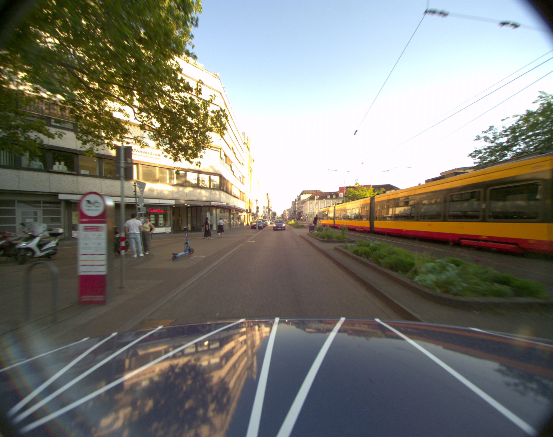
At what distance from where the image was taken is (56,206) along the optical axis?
1457cm

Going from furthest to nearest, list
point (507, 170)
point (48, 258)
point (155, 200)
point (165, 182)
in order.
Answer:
1. point (165, 182)
2. point (155, 200)
3. point (48, 258)
4. point (507, 170)

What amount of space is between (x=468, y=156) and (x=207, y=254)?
28.3 meters

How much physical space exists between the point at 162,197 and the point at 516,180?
22.8 m

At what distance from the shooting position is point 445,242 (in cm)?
935

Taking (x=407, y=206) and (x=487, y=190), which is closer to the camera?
(x=487, y=190)

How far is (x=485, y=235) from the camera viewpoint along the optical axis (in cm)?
741

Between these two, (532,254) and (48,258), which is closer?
(532,254)

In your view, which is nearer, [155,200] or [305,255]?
[305,255]

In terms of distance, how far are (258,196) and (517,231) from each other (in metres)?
68.8

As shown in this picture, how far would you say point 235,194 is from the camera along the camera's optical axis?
3058 centimetres

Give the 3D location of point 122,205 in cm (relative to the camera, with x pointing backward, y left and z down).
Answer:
(-1716, 1367, -132)

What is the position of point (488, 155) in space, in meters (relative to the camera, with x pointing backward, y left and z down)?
(-19.12, -20.81, -6.42)

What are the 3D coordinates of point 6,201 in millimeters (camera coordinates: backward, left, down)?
(-12962, 18103, -1309)

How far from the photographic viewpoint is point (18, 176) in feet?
42.2

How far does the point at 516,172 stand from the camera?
6.49 m

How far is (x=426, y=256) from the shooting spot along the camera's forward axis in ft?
24.9

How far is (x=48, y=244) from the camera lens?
23.9 ft

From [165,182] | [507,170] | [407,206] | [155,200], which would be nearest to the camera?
[507,170]

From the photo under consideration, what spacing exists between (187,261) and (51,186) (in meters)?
14.6

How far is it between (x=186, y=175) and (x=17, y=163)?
1075 centimetres

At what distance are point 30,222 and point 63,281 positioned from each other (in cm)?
1446

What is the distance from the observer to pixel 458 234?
8552mm
